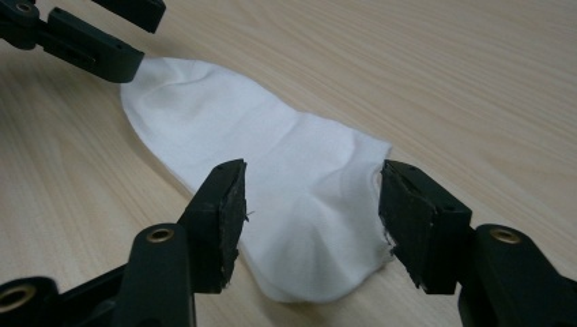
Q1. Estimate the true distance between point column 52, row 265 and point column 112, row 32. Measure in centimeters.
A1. 19.5 cm.

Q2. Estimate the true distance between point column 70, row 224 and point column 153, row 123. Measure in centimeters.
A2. 6.9 cm.

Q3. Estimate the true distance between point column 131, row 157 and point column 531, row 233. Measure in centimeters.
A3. 21.6 cm.

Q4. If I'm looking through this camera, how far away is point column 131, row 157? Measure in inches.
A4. 6.7 in.

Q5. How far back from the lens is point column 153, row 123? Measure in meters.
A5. 0.179 m.

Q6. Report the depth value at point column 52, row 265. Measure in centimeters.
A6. 13.4 cm.

